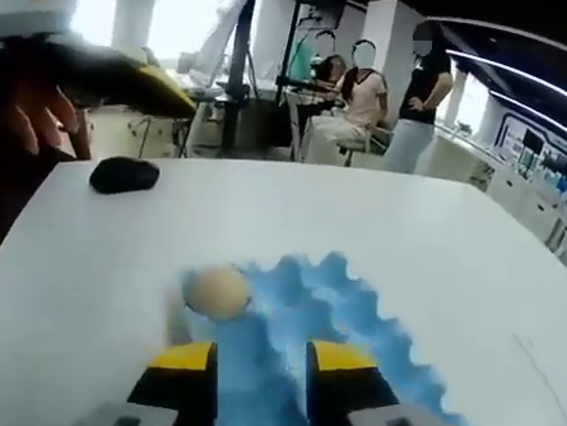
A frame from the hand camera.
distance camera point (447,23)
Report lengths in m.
3.09 metres

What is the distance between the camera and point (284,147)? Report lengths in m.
2.22 metres

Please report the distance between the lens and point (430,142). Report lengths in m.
1.62 metres

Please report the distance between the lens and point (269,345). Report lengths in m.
0.15 metres

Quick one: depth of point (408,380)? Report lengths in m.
0.15 metres

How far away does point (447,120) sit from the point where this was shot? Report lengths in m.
5.04 metres

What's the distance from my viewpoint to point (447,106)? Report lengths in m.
4.92 metres

